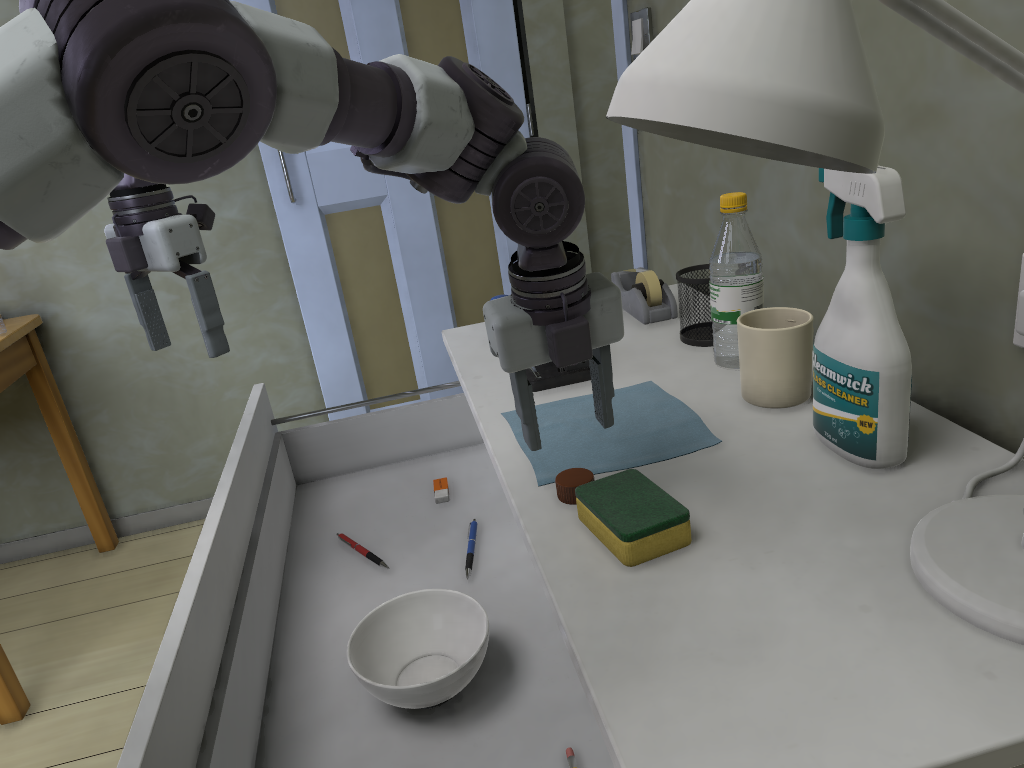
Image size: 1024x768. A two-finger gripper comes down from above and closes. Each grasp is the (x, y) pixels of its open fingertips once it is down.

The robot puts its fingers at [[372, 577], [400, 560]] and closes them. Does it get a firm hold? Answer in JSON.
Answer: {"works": false, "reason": "off_balance"}

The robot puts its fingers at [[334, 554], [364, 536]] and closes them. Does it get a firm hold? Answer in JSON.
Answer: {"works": true}

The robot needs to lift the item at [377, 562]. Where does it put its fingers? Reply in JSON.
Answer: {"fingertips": [[346, 561], [376, 544]]}

